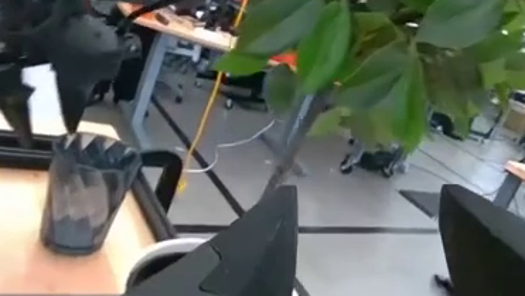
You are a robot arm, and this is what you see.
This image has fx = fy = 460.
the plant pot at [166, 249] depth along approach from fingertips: 19.0 centimeters.
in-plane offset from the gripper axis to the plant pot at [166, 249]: Left 12.8 centimeters; down 15.1 centimeters.
